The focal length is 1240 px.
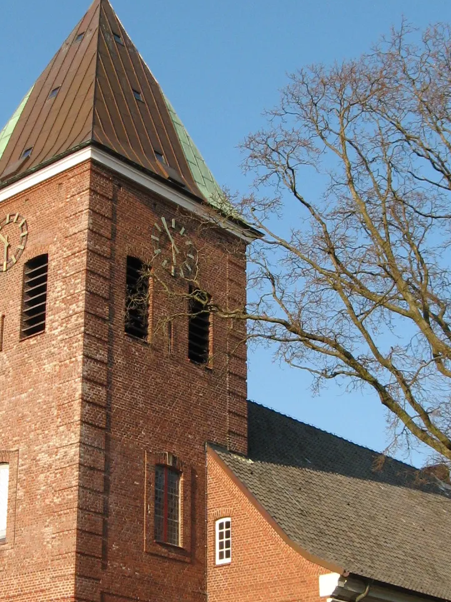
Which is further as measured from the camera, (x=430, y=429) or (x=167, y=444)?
(x=167, y=444)

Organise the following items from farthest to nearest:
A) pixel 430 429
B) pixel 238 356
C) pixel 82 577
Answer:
pixel 238 356
pixel 82 577
pixel 430 429

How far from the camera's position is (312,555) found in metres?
23.5

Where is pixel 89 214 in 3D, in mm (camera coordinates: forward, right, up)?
(25577, -2790, 1760)

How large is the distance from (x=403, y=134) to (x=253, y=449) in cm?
1155

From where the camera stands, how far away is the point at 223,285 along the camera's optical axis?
95.2ft

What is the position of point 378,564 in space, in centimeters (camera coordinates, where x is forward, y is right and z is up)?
(2574, 322, -554)

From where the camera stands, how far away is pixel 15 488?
2439cm

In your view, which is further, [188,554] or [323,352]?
[188,554]

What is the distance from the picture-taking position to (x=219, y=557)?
2550 cm

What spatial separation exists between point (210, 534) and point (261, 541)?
1542 mm

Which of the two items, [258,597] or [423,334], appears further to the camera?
[258,597]

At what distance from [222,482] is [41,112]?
9706 millimetres

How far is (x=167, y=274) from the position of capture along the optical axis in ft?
89.1

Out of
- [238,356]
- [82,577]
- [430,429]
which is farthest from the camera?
[238,356]

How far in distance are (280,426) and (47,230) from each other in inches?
327

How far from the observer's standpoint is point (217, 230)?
29.1m

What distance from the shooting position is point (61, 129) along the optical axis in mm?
27619

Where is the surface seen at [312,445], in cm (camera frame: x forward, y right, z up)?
(3140, 223, -369)

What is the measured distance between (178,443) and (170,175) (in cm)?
613

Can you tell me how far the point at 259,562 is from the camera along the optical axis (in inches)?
967

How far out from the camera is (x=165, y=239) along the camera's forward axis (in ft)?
89.6

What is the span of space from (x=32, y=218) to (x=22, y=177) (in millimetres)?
915
